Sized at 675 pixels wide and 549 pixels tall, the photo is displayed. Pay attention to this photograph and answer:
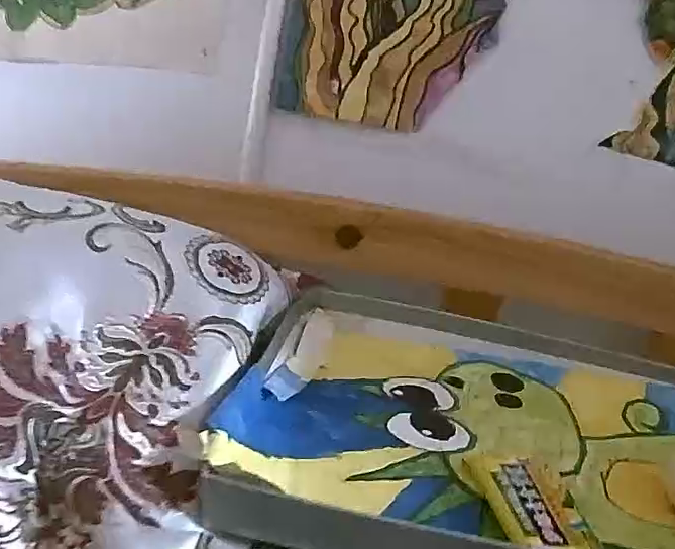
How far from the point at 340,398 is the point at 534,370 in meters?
0.161

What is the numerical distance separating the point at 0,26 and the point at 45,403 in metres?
0.438

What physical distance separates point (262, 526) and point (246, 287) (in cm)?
19.7

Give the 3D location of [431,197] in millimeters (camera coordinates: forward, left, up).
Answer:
(664, -83, 70)

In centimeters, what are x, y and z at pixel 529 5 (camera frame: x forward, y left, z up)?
(62.9, -17.0, 24.7)

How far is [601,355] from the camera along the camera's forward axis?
0.566m

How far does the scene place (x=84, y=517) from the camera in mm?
325

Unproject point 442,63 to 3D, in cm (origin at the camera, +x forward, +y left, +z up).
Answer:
(64.2, -9.2, 18.9)

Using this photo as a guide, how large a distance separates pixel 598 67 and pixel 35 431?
1.806ft

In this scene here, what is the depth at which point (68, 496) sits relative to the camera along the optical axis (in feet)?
1.124

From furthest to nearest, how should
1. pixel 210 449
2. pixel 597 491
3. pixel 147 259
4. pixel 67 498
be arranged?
pixel 147 259 → pixel 597 491 → pixel 210 449 → pixel 67 498

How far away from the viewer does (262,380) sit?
1.535 feet

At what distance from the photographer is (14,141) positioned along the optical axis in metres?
0.662

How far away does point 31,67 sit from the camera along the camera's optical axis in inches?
25.56

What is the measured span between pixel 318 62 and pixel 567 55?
0.221 m

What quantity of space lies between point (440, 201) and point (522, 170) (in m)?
0.080

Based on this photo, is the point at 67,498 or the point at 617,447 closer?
the point at 67,498

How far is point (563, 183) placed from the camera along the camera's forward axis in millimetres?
657

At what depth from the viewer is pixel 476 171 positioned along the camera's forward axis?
65.9 centimetres

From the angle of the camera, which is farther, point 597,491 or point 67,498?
point 597,491

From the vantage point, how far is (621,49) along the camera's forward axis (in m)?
0.632

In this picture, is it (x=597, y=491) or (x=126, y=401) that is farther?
(x=597, y=491)

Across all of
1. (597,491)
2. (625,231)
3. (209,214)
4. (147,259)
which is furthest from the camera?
(625,231)
